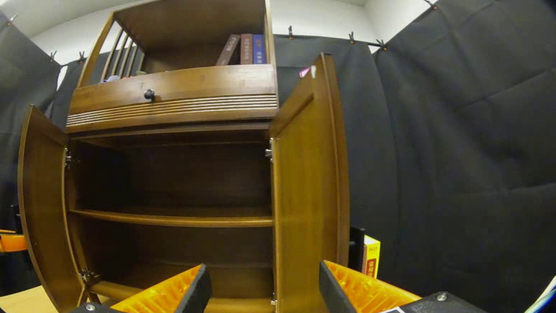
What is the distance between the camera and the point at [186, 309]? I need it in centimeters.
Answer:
About 8.4 cm
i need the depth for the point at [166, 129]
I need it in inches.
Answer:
About 17.8 in
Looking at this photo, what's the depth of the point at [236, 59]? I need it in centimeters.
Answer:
About 75.8 cm
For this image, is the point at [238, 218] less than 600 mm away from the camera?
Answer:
Yep
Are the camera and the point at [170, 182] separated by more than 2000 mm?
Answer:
Nope
